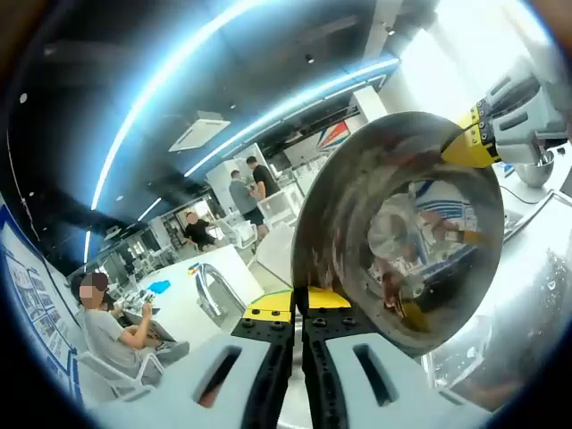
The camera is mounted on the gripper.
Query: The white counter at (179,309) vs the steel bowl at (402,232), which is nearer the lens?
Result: steel bowl
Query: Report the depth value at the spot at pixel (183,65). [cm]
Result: 153.1
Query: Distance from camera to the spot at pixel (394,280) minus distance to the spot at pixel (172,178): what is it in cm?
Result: -425.2
